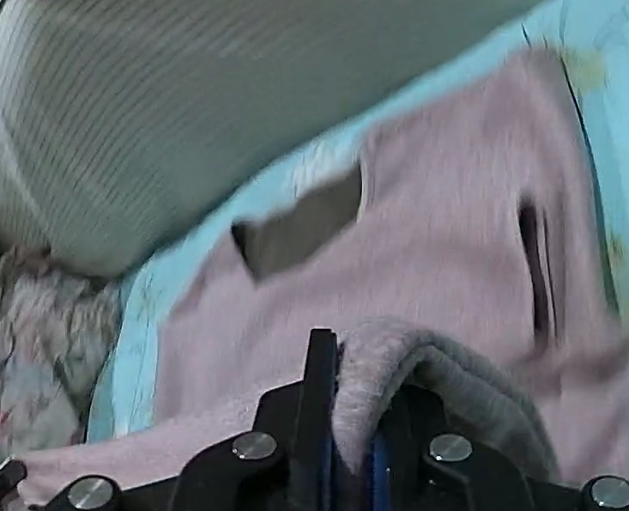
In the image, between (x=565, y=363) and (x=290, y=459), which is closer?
(x=290, y=459)

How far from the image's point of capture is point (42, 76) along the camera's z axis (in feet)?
1.518

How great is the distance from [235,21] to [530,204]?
276 mm

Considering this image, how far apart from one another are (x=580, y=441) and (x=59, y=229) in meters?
0.676

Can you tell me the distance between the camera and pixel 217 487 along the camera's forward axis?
7.1 centimetres

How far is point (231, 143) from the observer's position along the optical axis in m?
0.520

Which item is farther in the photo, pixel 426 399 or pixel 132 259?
pixel 132 259

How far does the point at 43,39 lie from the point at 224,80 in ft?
0.612

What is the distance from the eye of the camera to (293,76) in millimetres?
440

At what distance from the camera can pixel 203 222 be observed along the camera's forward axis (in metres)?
0.628

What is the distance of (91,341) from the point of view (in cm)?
78.7

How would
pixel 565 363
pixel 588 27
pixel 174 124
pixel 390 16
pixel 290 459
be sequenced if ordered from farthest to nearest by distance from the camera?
pixel 174 124 > pixel 390 16 > pixel 588 27 > pixel 565 363 > pixel 290 459

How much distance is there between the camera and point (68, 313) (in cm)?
78.5

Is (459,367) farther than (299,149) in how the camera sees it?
No

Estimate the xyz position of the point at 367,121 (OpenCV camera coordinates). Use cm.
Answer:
(4.5, -11.3, 43.7)

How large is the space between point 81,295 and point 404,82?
63.0 centimetres

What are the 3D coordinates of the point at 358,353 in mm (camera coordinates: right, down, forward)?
(8, 18, 98)

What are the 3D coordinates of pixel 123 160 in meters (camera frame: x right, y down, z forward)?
(-0.212, -0.102, 0.553)

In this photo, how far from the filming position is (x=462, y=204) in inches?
12.70

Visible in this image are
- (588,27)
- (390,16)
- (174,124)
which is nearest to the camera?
(588,27)

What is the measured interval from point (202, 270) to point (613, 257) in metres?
0.436

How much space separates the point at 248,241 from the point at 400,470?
455 mm

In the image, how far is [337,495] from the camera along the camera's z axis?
0.083m
